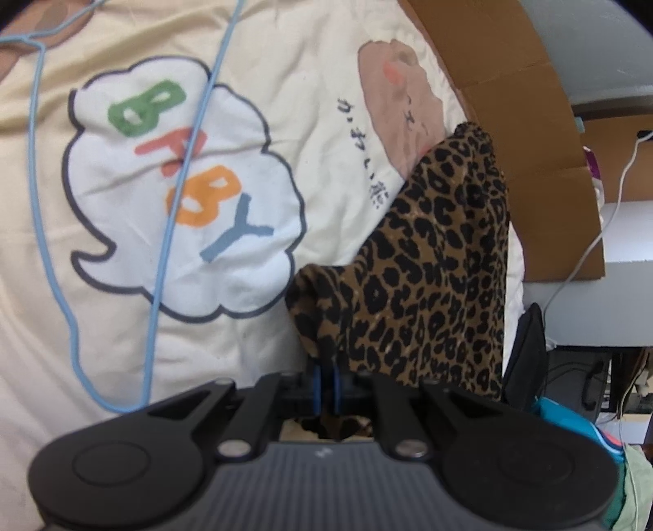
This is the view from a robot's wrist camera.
<question>Say the depth of the spot at pixel (154, 285). Answer in mm. Leave out the unit.</question>
<answer>132</answer>
<question>Say the depth of the spot at pixel (206, 410). Answer in mm. Leave out the unit.</question>
<answer>74</answer>
<question>Say the depth of the spot at pixel (153, 239). Answer in mm. Leave out the unit.</question>
<answer>132</answer>
<question>Say the depth of the spot at pixel (75, 192). Answer in mm. Leave out the unit.</question>
<answer>101</answer>
